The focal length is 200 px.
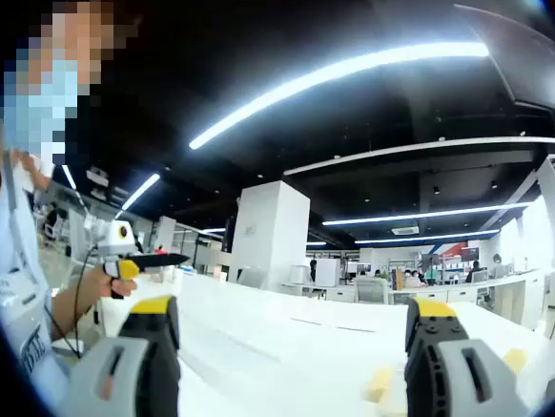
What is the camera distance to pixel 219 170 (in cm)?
408.8

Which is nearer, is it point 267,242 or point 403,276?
point 403,276

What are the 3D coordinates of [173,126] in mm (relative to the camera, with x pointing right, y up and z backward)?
(-1823, 1416, -2929)

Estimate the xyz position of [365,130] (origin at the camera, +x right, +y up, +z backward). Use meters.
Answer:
(1.281, 1.173, -2.607)

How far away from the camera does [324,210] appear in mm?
5133

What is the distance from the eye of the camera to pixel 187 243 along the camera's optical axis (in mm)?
6201

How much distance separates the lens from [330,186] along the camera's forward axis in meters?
4.09

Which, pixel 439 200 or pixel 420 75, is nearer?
pixel 420 75

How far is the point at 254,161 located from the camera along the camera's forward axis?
3728 mm

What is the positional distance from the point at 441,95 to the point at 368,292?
268.5 cm

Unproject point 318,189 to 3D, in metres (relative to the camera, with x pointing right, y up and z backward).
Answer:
(0.895, 0.416, -4.274)

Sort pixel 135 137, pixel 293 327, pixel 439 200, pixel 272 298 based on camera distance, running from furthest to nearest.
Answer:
pixel 439 200
pixel 135 137
pixel 272 298
pixel 293 327

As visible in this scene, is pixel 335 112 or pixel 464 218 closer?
pixel 335 112

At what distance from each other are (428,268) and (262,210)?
4.77m

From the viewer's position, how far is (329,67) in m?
1.50

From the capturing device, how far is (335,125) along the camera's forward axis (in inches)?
104.82

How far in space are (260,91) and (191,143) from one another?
143.6cm

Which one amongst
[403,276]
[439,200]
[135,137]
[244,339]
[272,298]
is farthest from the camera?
[439,200]

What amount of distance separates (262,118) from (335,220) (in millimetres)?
3577

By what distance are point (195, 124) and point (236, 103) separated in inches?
34.56

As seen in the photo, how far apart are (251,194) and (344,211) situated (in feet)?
8.12

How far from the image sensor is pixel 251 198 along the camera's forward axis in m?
4.10

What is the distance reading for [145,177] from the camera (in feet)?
14.68
